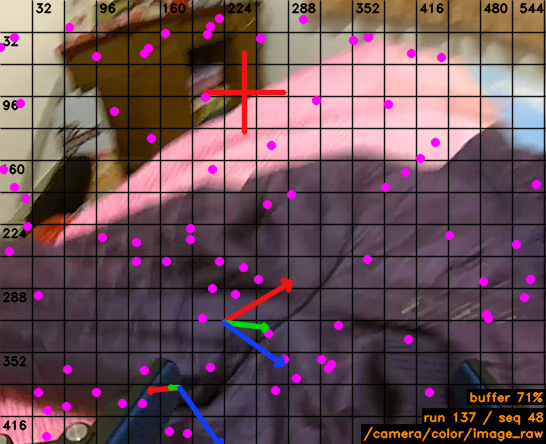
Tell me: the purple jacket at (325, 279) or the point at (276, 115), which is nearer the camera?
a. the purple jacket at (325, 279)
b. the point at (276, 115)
a

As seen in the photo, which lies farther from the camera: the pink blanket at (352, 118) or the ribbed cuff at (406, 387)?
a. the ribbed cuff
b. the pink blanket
b

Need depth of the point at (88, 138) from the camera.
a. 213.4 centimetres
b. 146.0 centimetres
b

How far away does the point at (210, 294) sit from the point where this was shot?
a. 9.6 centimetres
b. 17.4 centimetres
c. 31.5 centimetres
b

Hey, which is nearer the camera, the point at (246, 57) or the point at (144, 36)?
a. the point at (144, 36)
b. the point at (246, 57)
a

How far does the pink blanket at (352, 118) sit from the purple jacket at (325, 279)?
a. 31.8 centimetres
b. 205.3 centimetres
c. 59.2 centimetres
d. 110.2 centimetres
a

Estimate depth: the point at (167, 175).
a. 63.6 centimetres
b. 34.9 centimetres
b

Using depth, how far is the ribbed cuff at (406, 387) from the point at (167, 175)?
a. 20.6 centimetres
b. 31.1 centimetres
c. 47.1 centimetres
b

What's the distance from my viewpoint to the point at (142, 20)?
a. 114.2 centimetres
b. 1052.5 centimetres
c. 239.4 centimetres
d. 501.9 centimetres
a

